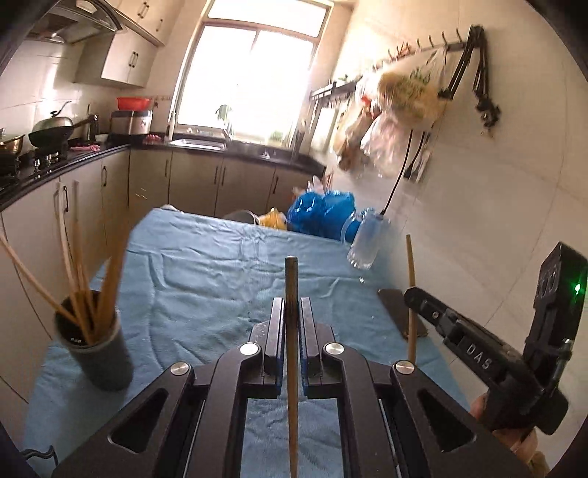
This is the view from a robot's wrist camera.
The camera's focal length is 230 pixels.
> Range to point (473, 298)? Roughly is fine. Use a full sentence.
The scene depth at point (473, 298) is 41 cm.
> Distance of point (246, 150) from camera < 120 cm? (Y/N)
N
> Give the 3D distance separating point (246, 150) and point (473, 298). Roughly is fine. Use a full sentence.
From point (246, 150) to point (473, 298) it is 154 cm.
